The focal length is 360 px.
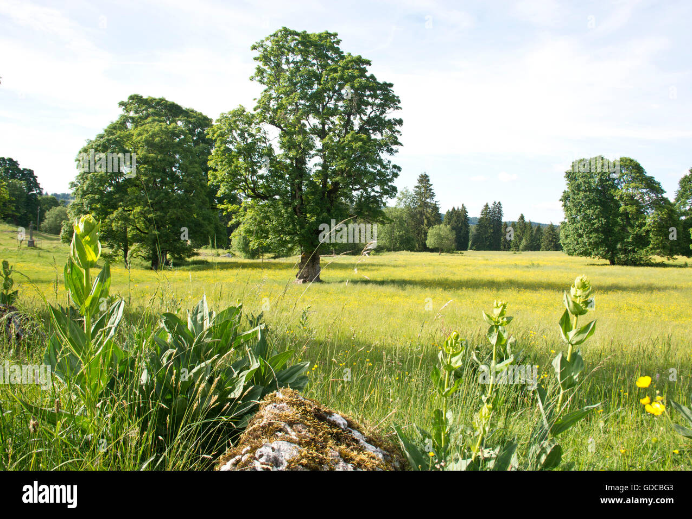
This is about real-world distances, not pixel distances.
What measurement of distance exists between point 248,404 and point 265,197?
1947 cm

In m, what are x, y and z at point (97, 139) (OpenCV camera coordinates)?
(-19.02, -9.23, 27.44)

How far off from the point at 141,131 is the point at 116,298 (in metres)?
28.5

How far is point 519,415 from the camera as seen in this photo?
9.97 feet

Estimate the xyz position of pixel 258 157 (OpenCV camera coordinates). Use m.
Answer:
(-4.88, -5.73, 19.95)

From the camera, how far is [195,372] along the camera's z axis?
2.19 meters

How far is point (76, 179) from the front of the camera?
26866 mm

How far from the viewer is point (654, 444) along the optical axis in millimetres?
3016

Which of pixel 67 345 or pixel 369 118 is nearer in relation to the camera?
pixel 67 345

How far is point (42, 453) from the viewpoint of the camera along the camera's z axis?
6.16ft

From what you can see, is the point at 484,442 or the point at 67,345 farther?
the point at 67,345

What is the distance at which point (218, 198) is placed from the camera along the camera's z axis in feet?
117

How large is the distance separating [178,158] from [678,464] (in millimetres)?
30142

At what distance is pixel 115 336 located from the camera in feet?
8.17

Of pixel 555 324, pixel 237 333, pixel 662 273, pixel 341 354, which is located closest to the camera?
pixel 237 333

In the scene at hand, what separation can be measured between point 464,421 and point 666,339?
9443mm

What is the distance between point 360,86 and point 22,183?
3599 cm

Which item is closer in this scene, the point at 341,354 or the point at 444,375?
the point at 444,375

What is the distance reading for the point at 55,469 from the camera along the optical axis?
1788mm

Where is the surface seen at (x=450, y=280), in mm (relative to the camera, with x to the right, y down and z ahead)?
(7312, 1500, 24912)

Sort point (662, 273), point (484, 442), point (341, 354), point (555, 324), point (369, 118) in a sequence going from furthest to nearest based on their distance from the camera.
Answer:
point (662, 273) > point (369, 118) > point (555, 324) > point (341, 354) > point (484, 442)

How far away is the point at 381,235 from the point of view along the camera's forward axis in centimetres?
6428

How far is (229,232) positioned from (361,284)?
2804 cm
